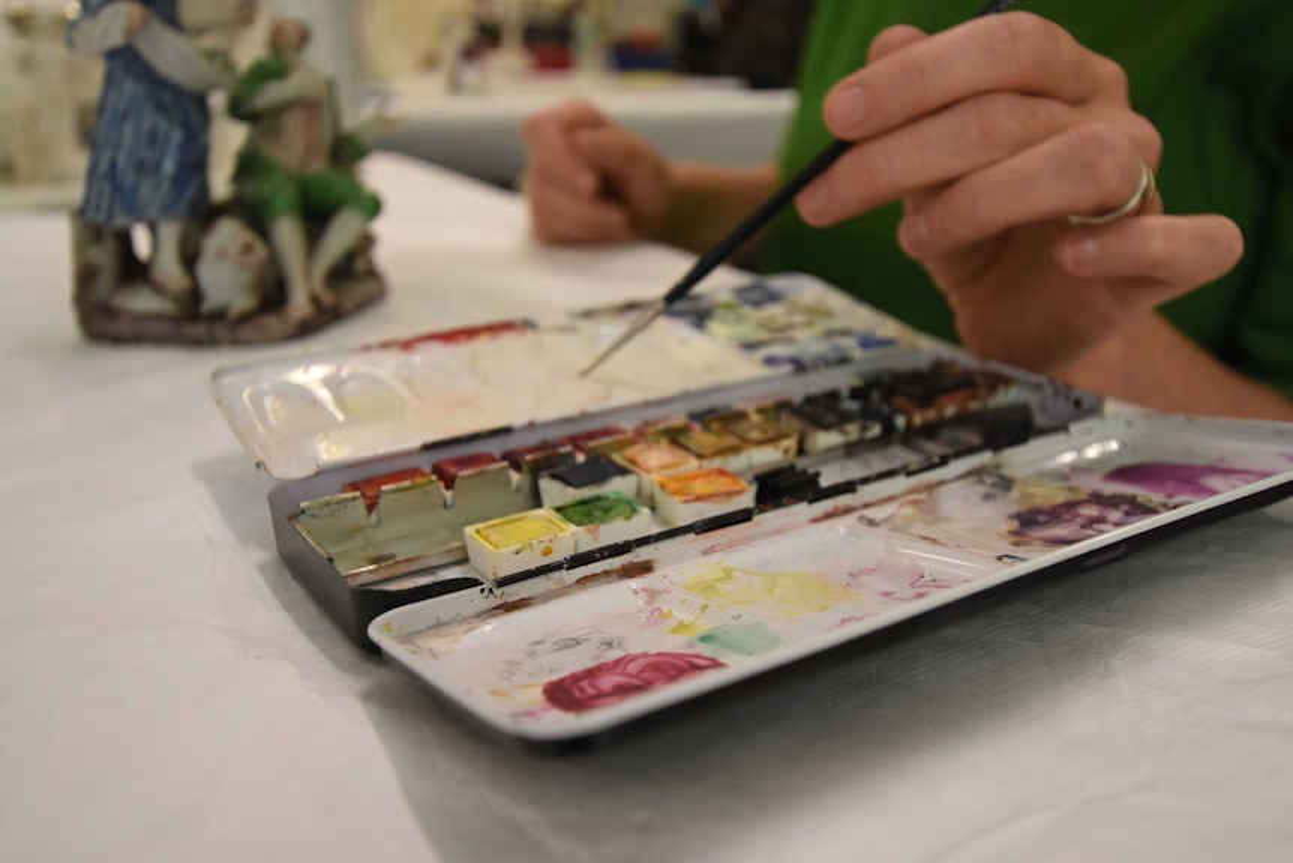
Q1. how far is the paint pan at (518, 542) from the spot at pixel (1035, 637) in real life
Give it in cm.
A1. 8.8

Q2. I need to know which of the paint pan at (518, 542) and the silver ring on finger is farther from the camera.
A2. silver ring on finger

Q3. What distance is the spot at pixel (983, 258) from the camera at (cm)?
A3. 38.5

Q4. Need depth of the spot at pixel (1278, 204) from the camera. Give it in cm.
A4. 39.7

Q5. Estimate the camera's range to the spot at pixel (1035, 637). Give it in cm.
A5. 28.3

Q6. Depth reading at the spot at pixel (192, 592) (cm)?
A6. 29.9

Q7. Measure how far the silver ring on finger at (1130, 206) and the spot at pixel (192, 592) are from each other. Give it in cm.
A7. 19.5

